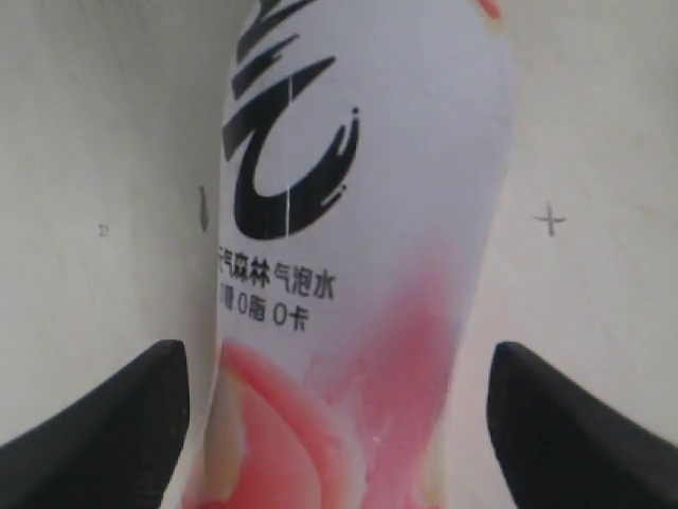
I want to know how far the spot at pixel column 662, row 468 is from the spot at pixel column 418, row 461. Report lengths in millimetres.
48 mm
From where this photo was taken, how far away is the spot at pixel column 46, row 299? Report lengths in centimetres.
16.8 cm
